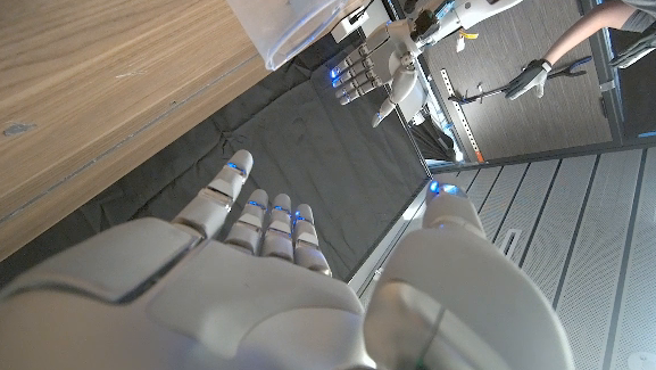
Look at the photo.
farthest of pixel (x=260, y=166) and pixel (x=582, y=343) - pixel (x=582, y=343)
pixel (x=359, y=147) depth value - 116 cm
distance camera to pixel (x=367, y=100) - 117 cm
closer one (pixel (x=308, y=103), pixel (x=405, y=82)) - pixel (x=405, y=82)
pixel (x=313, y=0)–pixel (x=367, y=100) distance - 105 cm
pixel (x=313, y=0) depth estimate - 17 cm
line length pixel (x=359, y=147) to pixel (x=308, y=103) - 30 cm
